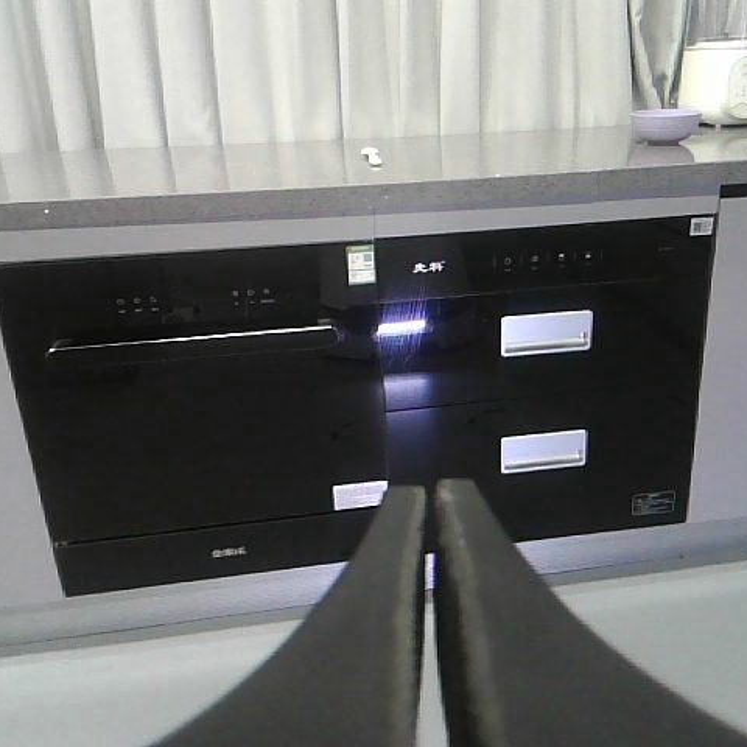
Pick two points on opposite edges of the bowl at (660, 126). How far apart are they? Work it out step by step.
Actual span: about 11.2 cm
Opposite edges: (634, 126), (696, 126)
Span in pixels = 696 - 634 = 62 px
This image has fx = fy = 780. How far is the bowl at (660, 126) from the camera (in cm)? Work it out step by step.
Depth = focal length * actual span / span in pixels = 780 * 11.2 / 62 = 140.9 cm
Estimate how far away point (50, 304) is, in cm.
121.0
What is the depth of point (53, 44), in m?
1.657
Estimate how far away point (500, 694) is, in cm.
6.7
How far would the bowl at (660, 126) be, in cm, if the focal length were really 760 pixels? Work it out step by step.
Depth = focal length * actual span / span in pixels = 760 * 11.2 / 62 = 137.3 cm
